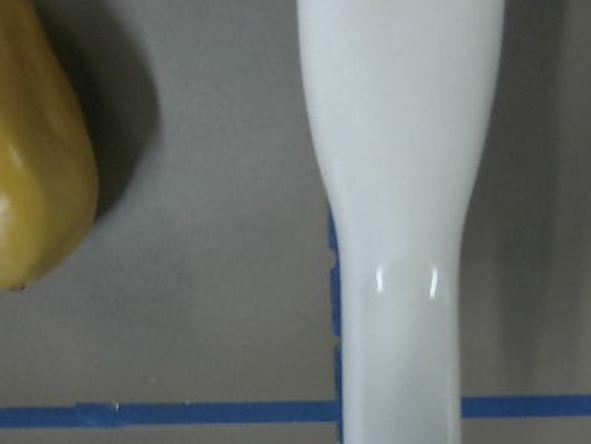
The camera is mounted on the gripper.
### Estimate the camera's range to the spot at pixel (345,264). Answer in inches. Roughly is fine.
6

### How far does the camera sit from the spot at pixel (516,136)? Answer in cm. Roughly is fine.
21

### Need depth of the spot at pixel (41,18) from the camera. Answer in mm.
211

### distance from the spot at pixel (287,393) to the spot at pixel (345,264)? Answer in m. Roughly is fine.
0.13

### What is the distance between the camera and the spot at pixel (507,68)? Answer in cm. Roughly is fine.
20

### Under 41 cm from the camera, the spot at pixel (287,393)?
Yes.

